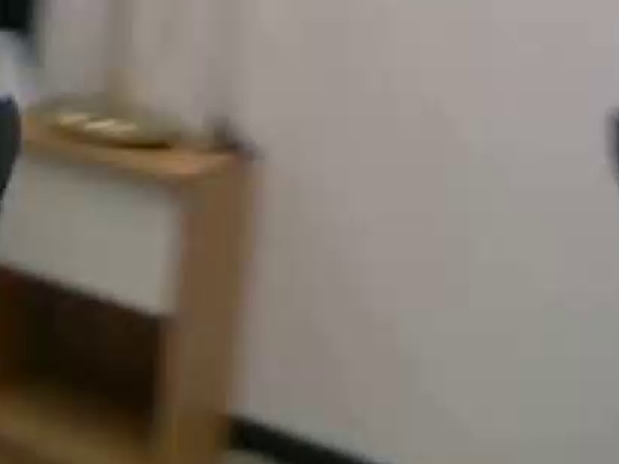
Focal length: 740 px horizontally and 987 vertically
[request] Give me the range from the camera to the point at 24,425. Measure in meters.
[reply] approx. 1.20 m
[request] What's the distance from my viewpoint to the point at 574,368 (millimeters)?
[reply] approx. 1268 mm
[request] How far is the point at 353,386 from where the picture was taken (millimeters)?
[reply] approx. 1363 mm
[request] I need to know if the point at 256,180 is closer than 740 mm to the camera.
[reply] no
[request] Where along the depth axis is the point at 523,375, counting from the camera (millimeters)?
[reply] approx. 1289 mm
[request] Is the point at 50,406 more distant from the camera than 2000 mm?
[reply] no
